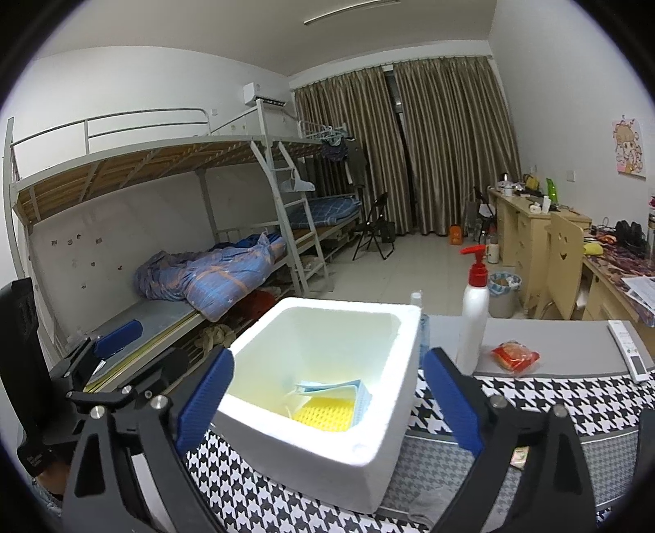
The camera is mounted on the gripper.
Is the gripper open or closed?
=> Wide open
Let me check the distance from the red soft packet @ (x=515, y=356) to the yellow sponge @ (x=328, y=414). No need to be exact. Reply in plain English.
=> approx 30 cm
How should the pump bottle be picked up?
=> Grip it around the body and keep it upright, without pressing the pump.
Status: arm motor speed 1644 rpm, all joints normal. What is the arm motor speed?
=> The arm motor speed is 1644 rpm.
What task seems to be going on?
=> The gripper seems to be moving small items into or out of a white foam box on a table.
